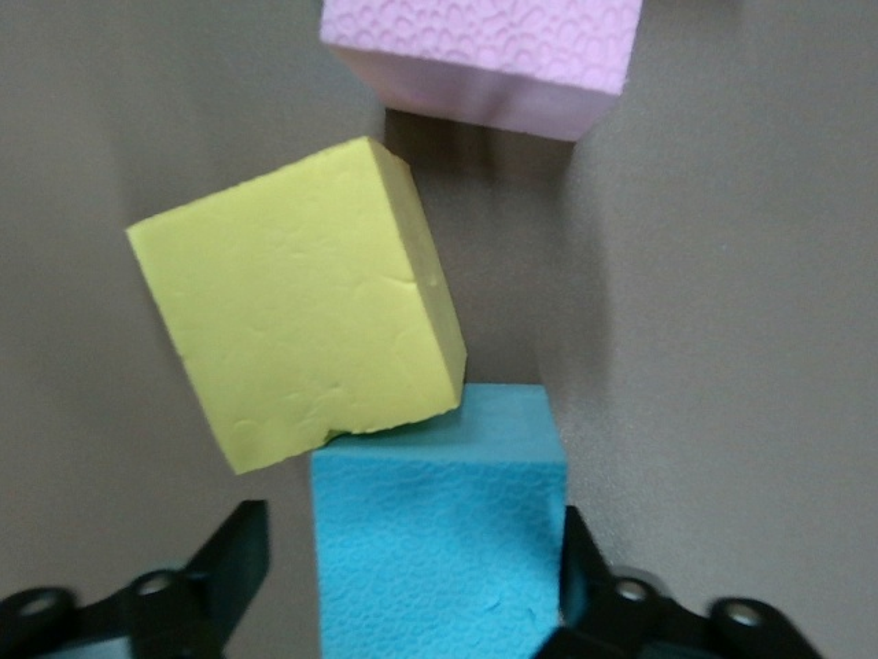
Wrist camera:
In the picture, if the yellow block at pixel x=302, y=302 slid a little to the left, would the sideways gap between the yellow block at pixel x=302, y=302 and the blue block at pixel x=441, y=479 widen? yes
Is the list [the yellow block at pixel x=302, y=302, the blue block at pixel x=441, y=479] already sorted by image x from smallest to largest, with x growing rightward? yes
